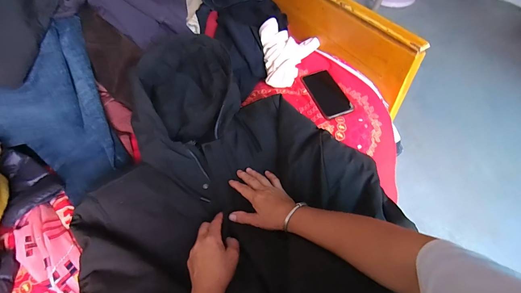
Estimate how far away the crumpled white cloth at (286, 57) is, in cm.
77.9
